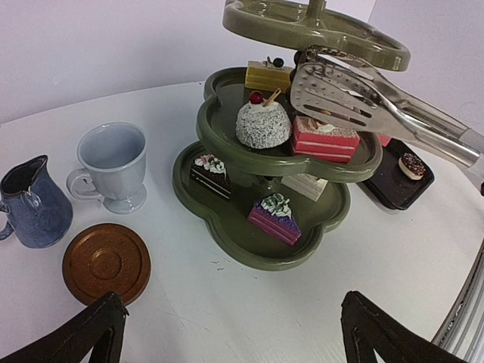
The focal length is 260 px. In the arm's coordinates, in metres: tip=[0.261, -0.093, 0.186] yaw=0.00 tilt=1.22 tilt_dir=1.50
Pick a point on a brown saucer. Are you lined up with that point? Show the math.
Brown saucer: at (107, 259)
Spot straight below the gripper: (204, 351)
Offset right in the picture ≈ -0.122 m
Offset up in the picture ≈ 0.092 m
Picture right, in the arm's axes = (cos(yaw), sin(yaw)) = (cos(0.00), sin(0.00)) = (1.000, 0.000)
Picture up, in the arm's axes = (-sin(yaw), cos(yaw)) = (0.000, 1.000)
Move = offset right × picture right + offset up × picture up = -0.122 × (1.000, 0.000) + 0.092 × (0.000, 1.000) = (-0.122, 0.092) m
Target = tip + move = (0.261, -0.093) + (-0.122, 0.092) = (0.139, -0.001) m
Length of the move = √((-0.122)² + 0.092²) = 0.153 m
Lined up (within 0.02 m)? 0.153 ≥ 0.02, so no
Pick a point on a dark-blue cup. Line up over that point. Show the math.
Dark-blue cup: at (38, 208)
Spot straight below the gripper: (204, 351)
Offset right in the picture ≈ -0.211 m
Offset up in the picture ≈ 0.114 m
Picture right, in the arm's axes = (cos(yaw), sin(yaw)) = (cos(0.00), sin(0.00)) = (1.000, 0.000)
Picture up, in the arm's axes = (-sin(yaw), cos(yaw)) = (0.000, 1.000)
Move = offset right × picture right + offset up × picture up = -0.211 × (1.000, 0.000) + 0.114 × (0.000, 1.000) = (-0.211, 0.114) m
Target = tip + move = (0.261, -0.093) + (-0.211, 0.114) = (0.050, 0.021) m
Length of the move = √((-0.211)² + 0.114²) = 0.240 m
Lined up before the move (within 0.02 m)? 0.240 ≥ 0.02, so no
